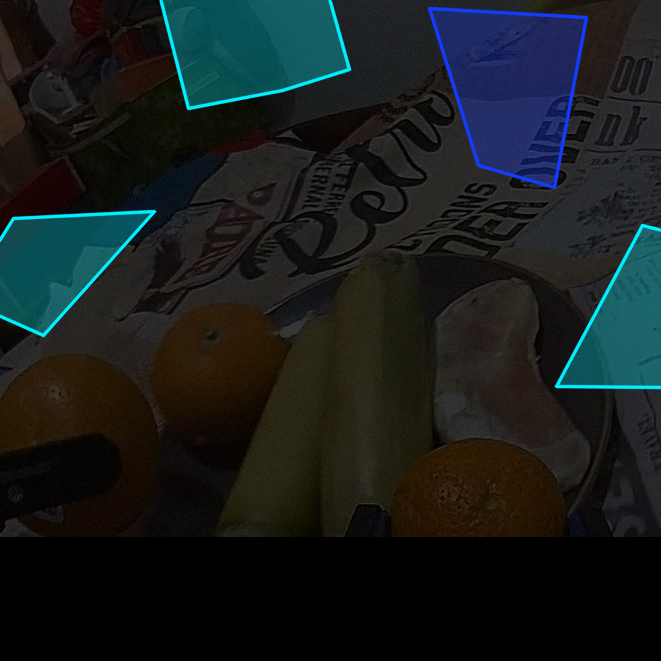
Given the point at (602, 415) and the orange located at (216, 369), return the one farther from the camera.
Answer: orange located at (216, 369)
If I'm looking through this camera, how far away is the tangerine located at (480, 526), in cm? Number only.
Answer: 10.0
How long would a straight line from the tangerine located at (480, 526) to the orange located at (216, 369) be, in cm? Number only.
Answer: 15.6
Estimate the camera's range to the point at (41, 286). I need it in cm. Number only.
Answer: 108.5
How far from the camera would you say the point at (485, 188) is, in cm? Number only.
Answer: 42.0
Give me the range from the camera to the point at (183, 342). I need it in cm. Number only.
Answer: 25.1
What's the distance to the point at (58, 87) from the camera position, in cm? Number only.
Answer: 176.9
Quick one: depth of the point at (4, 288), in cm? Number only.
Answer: 103.7
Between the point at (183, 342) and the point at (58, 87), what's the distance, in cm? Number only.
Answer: 185.6
